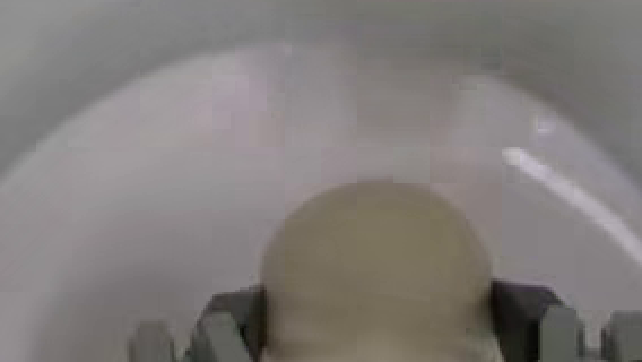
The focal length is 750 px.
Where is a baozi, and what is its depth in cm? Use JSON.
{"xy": [378, 270], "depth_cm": 23.1}
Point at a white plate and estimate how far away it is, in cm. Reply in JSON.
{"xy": [89, 259], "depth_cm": 31.9}
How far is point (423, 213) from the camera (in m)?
0.239
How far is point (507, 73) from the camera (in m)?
0.354
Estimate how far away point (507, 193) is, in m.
0.339
